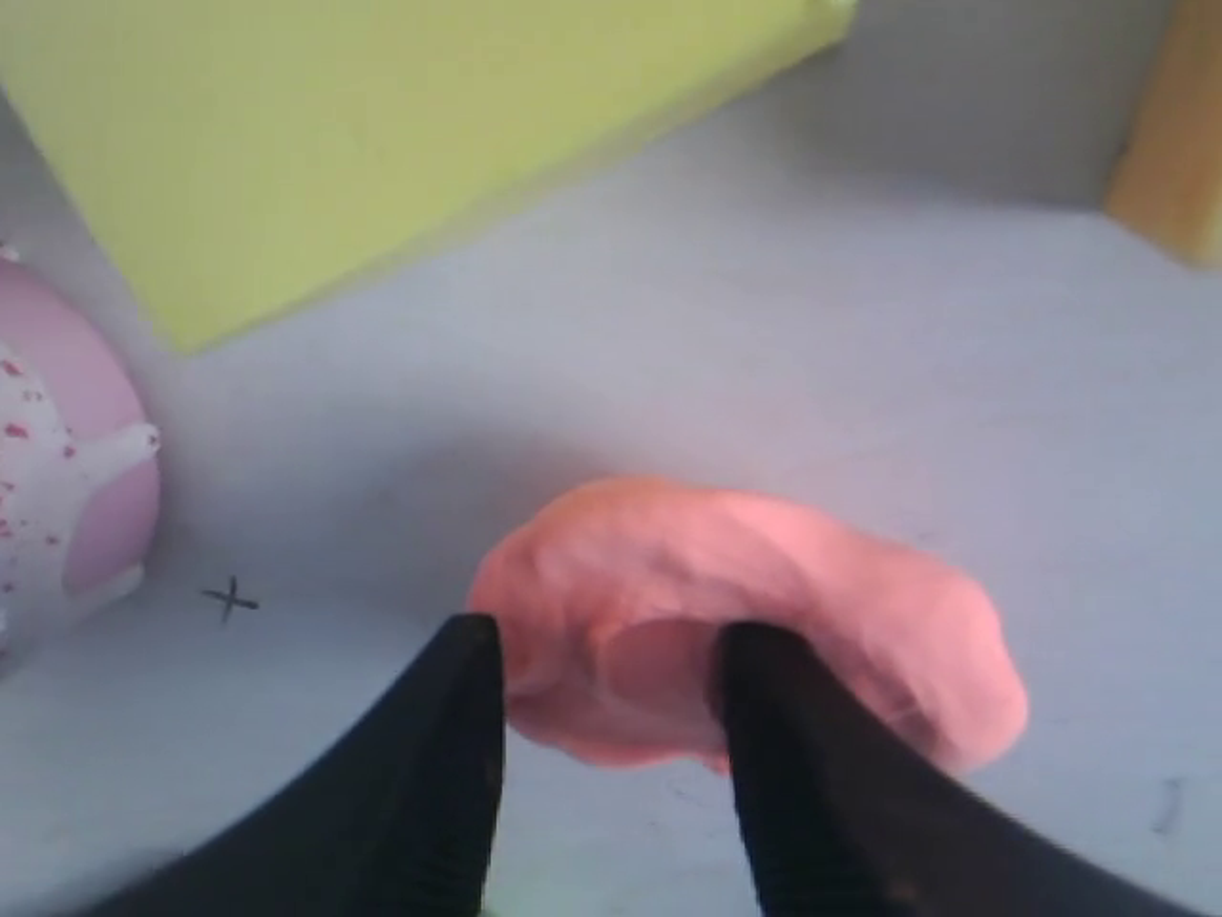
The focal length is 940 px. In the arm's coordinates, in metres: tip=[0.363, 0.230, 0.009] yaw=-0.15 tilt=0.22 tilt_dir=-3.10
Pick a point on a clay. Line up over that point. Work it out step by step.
Clay: at (764, 575)
Spot straight below the gripper: (620, 685)
Error right in the image ~ 0.017 m
Error up in the image ~ 0.018 m
Image right, in the arm's axes = (cos(yaw), sin(yaw)) = (cos(-0.15), sin(-0.15)) = (0.989, -0.149)
Image up, in the arm's axes = (-sin(yaw), cos(yaw)) = (0.149, 0.989)
Move = error right * image right + error up * image up = 0.017 * (0.989, -0.149) + 0.018 * (0.149, 0.989) = (0.019, 0.015) m
Goal = tip + move = (0.363, 0.230) + (0.019, 0.015) = (0.382, 0.245) m
Distance to move = sqrt(0.019**2 + 0.015**2) = 0.024 m
Lined up already (within 0.02 m)? 0.024 >= 0.02, so no
